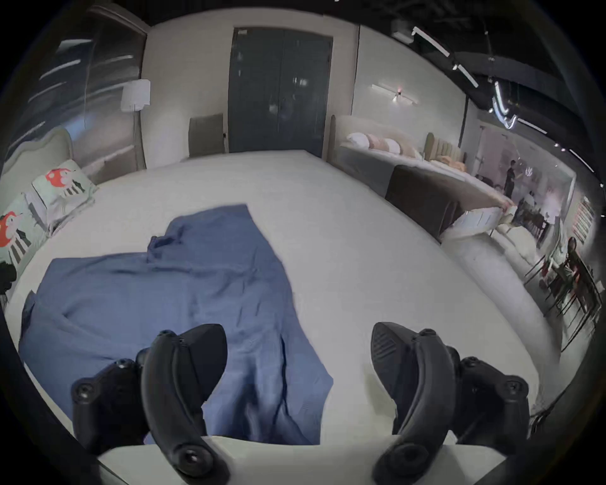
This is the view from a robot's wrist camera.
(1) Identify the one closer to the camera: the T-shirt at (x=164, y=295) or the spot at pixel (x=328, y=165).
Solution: The T-shirt at (x=164, y=295)
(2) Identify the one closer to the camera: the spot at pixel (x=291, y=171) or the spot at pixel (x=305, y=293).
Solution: The spot at pixel (x=305, y=293)
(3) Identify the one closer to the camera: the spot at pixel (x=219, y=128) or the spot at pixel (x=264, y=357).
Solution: The spot at pixel (x=264, y=357)
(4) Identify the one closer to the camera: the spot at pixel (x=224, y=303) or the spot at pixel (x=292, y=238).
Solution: The spot at pixel (x=224, y=303)
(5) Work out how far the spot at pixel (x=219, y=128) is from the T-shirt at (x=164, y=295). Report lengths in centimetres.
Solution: About 189.7 centimetres
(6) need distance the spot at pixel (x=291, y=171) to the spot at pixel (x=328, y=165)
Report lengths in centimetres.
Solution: About 23.6 centimetres
